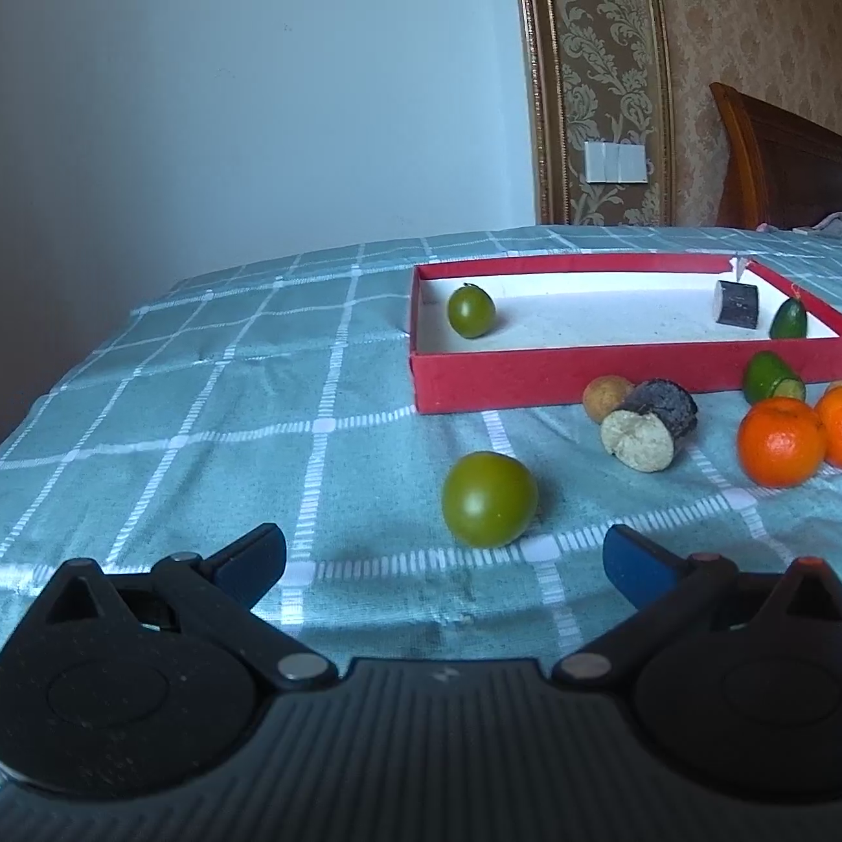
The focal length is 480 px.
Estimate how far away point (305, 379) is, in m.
0.30
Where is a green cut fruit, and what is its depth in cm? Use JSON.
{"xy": [771, 377], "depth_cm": 21.1}
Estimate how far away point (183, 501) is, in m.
0.20
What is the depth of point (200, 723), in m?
0.04
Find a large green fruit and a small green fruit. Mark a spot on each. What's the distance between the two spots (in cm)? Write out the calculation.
Large green fruit: at (489, 499), depth ≈ 15.7 cm
Small green fruit: at (471, 311), depth ≈ 31.1 cm
Gap in the image plane ≈ 9.4 cm
Depth gap = 31.1 − 15.7 = 15.4 cm
Straight-line distance = √(gap in the image plane² + depth gap²) = √(9.4² + 15.4²) = 18.0 cm
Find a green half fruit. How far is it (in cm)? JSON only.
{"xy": [788, 320], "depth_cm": 28.0}
